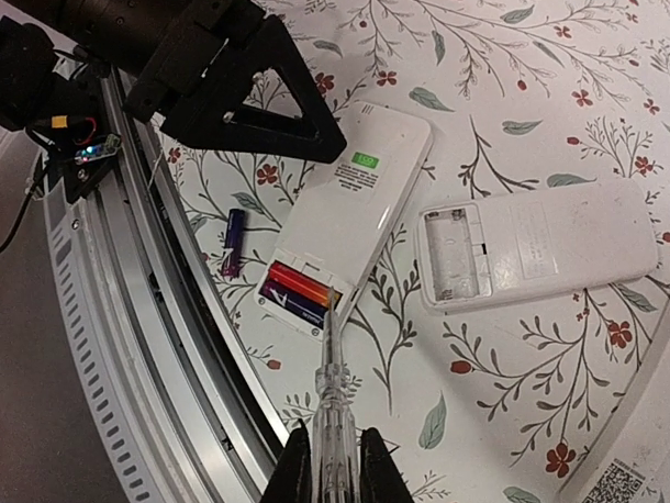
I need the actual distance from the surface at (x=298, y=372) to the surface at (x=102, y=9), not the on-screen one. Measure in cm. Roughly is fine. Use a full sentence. The distance separating the surface at (x=298, y=372) and the surface at (x=102, y=9) is roughly 21cm.
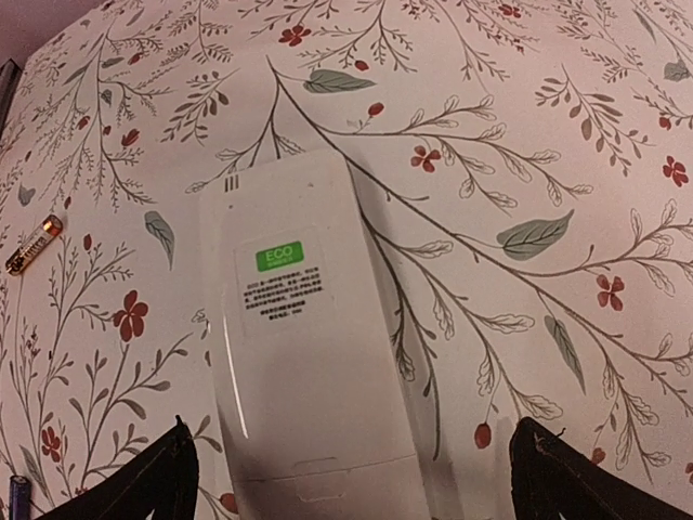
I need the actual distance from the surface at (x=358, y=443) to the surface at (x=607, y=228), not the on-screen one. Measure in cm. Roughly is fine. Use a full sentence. The distance separating the surface at (x=358, y=443) and the surface at (x=607, y=228) is roughly 12cm.
